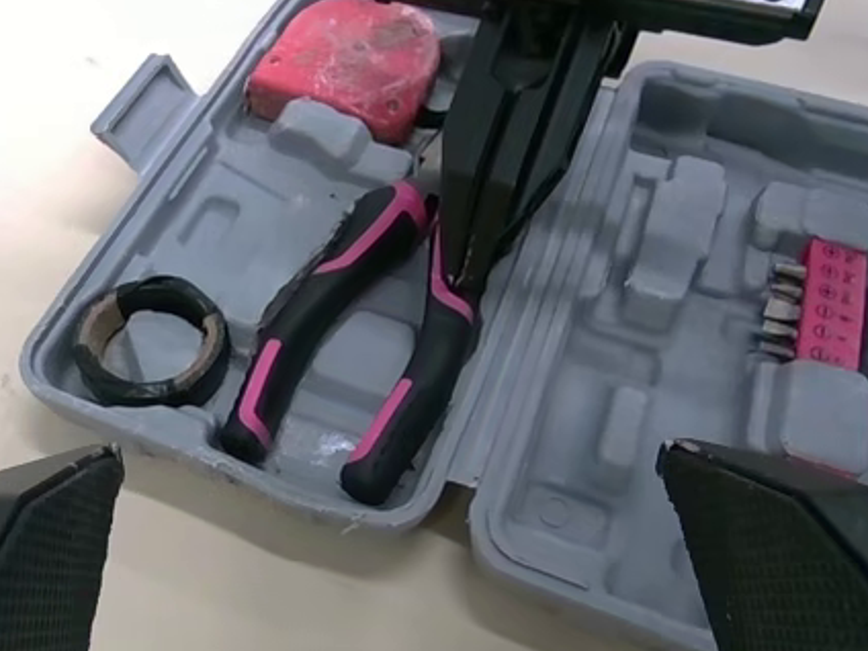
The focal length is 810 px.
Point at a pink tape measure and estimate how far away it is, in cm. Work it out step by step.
Location: (349, 56)
Opposite edges: (271, 48), (433, 81)
Span in pixels = sqrt((433 - 271)^2 + (81 - 48)^2) = 165 px
Actual span ≈ 6.0 cm
Distance from the camera = focal length * actual span / span in pixels = 810 * 6.0 / 165 = 29.5 cm
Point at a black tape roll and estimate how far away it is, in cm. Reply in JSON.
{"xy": [154, 338], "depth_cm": 24.0}
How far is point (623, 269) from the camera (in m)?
0.235
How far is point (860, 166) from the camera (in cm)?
25.2
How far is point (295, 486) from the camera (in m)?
0.202
